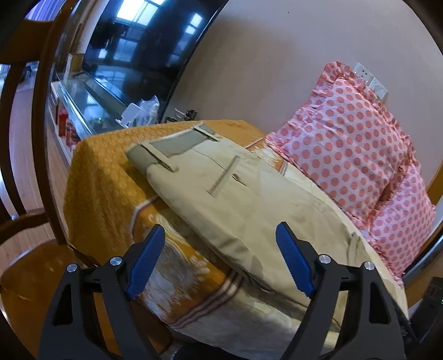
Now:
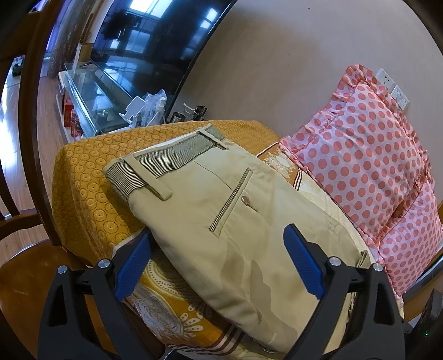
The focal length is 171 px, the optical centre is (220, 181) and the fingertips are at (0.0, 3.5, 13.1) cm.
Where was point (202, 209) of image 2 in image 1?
[202, 179]
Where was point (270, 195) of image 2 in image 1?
[257, 175]
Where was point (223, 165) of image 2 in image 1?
[216, 152]
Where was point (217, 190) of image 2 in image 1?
[212, 168]
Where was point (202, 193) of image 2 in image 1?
[201, 169]
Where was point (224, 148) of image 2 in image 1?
[215, 140]
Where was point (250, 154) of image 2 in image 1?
[237, 145]
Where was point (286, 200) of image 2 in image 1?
[271, 180]
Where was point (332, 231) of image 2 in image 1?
[317, 208]
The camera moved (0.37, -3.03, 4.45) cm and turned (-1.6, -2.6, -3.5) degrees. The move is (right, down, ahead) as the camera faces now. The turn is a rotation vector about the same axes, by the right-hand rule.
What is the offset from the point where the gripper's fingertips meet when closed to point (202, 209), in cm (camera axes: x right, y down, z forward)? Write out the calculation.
Same point in image 1: (202, 179)
Lens distortion: small
Corrected for the turn = (202, 179) rotated by (1.6, 2.6, 3.5) degrees = (210, 173)
Disparity in y = 173 - 209 = -36 px
Pixels from centre = 173 - 181 = -8 px
Depth = (focal length * move down - pixels from centre * move ahead) / disparity = (171 * (-3.03) - (-8) * 4.45) / (-36) = (-518.13 - (-35.6)) / (-36) = -482.53 / (-36) = 13.4 cm
Right of the camera = (x - centre x) * depth / focal length = (202 - 220) * 13.4 / 171 = -1.4 cm
Down from the camera = (y - centre y) * depth / focal length = (209 - 181) * 13.4 / 171 = 2.2 cm
Offset = (right, down, depth) - fingertips = (-1.4, 2.2, 13.4) - (0.0, 3.5, 13.1) = (-1.4, -1.3, 0.3) cm
Between the fingers? maybe
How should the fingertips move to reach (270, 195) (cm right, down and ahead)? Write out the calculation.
Same point in image 1: (257, 175)
Lens distortion: small
Corrected for the turn = (257, 175) rotated by (1.6, 2.6, 3.5) degrees = (266, 173)
Disparity in y = 173 - 195 = -22 px
Pixels from centre = 173 - 181 = -8 px
Depth = (focal length * move down - pixels from centre * move ahead) / disparity = (171 * (-3.03) - (-8) * 4.45) / (-22) = (-518.13 - (-35.6)) / (-22) = -482.53 / (-22) = 21.9 cm
Right of the camera ≈ 6.7 cm
Down from the camera ≈ 1.9 cm
Offset = (right, down, depth) - fingertips = (6.7, 1.9, 21.9) - (0.0, 3.5, 13.1) = (6.7, -1.6, 8.8) cm
Between the fingers? no
